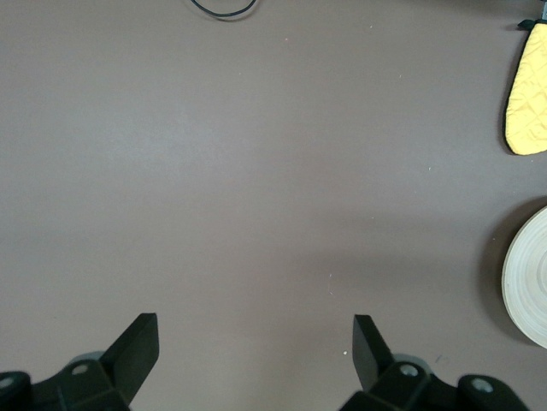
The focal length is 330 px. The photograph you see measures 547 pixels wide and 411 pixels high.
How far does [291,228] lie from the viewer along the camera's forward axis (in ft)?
2.08

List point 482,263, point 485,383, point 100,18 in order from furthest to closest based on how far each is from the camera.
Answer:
point 482,263 > point 100,18 > point 485,383

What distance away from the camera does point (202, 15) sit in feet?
1.96

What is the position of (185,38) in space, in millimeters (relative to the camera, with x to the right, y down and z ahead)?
(-165, -310, 601)

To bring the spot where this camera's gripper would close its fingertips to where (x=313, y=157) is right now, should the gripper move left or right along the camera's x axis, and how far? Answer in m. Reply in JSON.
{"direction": "right", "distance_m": 0.080}

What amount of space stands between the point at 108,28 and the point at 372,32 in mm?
480

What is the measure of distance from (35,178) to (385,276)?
0.69 m

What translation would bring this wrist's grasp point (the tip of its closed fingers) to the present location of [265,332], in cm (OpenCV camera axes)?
(-1.1, 18.1, 48.8)

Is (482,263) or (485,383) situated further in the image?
(482,263)

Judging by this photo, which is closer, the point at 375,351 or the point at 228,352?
the point at 375,351

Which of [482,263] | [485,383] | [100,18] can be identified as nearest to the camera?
[485,383]

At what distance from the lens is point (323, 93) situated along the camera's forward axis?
2.003ft

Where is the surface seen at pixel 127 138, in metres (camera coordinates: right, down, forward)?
(-0.278, -0.132, 0.616)

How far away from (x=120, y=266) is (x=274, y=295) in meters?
0.30

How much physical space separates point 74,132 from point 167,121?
6.91 inches

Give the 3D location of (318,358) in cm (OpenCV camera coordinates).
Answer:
(8.4, 29.7, 65.7)

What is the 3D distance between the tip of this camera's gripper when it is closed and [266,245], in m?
0.47

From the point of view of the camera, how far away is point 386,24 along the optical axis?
599 mm

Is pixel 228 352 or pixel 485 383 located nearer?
pixel 485 383

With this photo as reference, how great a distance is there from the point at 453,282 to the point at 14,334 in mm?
870

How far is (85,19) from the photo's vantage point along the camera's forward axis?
59.7 cm

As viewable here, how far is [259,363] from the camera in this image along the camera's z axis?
658 millimetres

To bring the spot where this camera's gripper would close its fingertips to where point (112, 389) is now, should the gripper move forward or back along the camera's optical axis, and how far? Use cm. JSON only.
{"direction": "back", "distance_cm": 7.3}

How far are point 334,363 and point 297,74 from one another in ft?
1.84

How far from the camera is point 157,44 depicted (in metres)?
0.60

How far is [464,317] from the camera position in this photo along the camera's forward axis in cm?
65.1

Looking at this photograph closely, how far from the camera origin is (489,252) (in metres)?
0.64
